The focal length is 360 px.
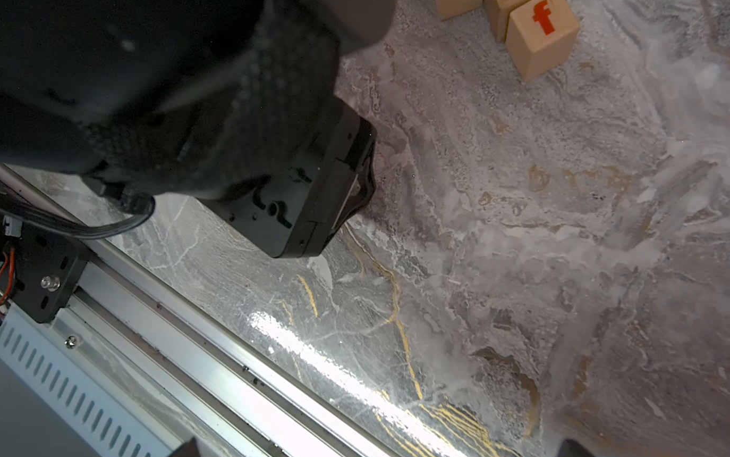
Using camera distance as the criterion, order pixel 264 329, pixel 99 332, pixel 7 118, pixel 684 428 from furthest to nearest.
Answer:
1. pixel 99 332
2. pixel 264 329
3. pixel 684 428
4. pixel 7 118

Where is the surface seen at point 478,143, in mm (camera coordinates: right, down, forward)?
(77, -52, 244)

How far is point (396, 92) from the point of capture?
0.878ft

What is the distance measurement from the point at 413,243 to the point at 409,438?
11.8 cm

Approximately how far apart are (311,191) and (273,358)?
0.153 metres

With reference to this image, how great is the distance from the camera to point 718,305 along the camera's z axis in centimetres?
19.2

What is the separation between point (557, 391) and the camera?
0.203 metres

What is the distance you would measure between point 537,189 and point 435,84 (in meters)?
0.099

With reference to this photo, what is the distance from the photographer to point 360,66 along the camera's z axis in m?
0.279

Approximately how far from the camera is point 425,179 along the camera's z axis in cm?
24.9

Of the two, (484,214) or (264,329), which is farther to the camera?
(264,329)

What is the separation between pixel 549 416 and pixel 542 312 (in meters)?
0.057

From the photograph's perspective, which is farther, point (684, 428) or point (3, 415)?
point (3, 415)

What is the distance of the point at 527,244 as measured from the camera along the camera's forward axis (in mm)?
224

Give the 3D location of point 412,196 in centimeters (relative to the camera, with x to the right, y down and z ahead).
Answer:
(3.3, -2.0, 25.0)

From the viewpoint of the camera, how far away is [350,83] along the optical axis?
278mm

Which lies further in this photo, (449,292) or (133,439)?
(133,439)

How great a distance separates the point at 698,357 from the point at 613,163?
0.113 m

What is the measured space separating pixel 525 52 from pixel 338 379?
22.8 centimetres

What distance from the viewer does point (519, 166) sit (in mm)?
234

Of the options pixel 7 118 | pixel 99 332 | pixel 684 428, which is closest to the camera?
pixel 7 118

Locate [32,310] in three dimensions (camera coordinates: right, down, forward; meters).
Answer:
(-0.283, 0.066, 0.307)

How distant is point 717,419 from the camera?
0.594 feet
